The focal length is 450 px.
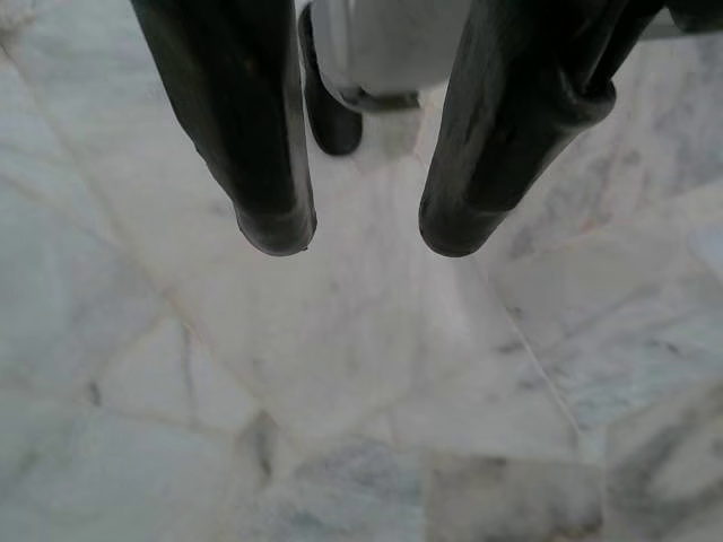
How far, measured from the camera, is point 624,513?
82.2 cm

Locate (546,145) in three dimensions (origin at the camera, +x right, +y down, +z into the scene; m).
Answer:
(0.025, -0.017, 0.063)

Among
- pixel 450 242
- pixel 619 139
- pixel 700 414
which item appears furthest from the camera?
pixel 700 414

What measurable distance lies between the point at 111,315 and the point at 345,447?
1.255 ft

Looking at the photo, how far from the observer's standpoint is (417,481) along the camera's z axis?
2.321 ft

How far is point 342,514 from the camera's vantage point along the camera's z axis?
0.69 m

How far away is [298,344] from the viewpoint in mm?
645

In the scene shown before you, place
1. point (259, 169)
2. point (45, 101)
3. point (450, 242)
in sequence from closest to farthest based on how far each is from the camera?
1. point (259, 169)
2. point (450, 242)
3. point (45, 101)

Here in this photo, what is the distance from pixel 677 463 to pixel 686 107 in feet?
2.08

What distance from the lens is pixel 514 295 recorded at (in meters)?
0.68

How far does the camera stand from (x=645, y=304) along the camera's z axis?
2.453 ft

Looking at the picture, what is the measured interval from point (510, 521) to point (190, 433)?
22.06 inches

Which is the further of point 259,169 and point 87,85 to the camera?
point 87,85

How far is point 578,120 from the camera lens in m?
0.06

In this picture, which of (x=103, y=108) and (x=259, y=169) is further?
(x=103, y=108)

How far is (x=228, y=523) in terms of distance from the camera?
0.67 metres

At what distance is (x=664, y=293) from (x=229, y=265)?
70.8cm

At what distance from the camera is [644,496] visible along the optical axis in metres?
0.82

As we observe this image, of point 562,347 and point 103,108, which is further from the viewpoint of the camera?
point 562,347

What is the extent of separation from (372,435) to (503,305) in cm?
28.1

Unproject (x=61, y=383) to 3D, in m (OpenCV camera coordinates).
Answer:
(-0.412, 0.156, 0.603)

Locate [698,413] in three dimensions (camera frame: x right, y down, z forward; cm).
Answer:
(61.5, 26.8, 81.9)

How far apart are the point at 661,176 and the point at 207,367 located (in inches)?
29.36
